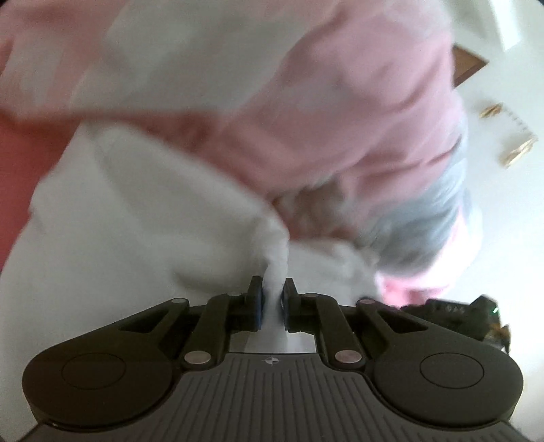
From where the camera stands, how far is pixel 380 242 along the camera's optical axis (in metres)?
0.291

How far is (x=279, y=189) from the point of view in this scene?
24.0 cm

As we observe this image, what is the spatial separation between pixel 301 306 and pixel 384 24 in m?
0.149

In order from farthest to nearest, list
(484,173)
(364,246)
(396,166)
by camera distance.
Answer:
(484,173) > (364,246) > (396,166)

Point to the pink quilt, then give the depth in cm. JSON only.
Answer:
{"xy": [340, 112], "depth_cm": 15.2}

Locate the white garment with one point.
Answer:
[129,218]

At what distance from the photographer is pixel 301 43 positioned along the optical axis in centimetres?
10.3

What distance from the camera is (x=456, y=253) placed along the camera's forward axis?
35.8 cm

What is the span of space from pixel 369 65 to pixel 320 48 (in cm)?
3.2

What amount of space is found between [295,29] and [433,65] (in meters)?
0.107

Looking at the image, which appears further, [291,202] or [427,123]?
[291,202]

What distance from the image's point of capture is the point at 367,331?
80 millimetres

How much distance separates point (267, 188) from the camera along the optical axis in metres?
0.232

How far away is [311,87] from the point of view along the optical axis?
0.133m

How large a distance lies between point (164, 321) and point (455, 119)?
26.2 cm

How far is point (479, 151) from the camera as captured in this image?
1.245 metres

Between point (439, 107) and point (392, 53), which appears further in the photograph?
point (439, 107)

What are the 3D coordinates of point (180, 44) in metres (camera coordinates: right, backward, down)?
(-0.041, -0.088, -0.082)

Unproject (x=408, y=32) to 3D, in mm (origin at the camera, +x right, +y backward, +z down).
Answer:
(80, -101, -113)
